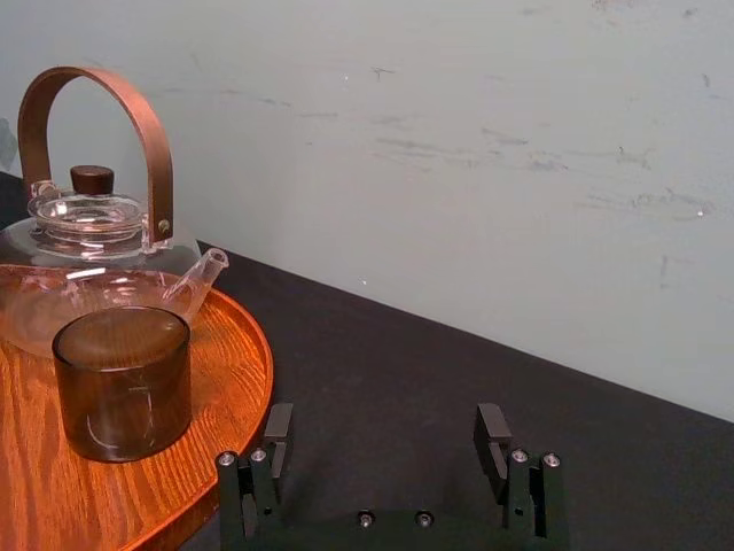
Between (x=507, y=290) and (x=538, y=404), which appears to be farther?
(x=507, y=290)

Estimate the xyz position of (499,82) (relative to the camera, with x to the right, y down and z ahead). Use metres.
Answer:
(0.109, -0.168, 0.376)

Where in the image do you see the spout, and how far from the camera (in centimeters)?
[200, 282], 30.7 centimeters

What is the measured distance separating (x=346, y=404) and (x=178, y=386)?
0.382ft

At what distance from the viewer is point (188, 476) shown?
0.24 meters

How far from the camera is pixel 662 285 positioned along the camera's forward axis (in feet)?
1.21

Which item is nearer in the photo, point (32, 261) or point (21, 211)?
point (32, 261)

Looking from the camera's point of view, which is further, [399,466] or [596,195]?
[596,195]

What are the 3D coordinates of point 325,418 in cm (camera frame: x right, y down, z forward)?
(-2.9, 9.0, 30.0)

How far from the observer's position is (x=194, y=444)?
258 mm

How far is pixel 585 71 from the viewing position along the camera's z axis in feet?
1.15

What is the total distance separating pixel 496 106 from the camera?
1.254ft

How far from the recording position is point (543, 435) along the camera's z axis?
314 millimetres

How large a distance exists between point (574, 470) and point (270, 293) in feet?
1.01

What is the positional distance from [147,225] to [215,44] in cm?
28.2

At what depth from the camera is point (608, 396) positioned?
14.69 inches

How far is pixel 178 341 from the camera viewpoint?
24.6 centimetres

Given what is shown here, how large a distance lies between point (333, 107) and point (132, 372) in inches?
12.67
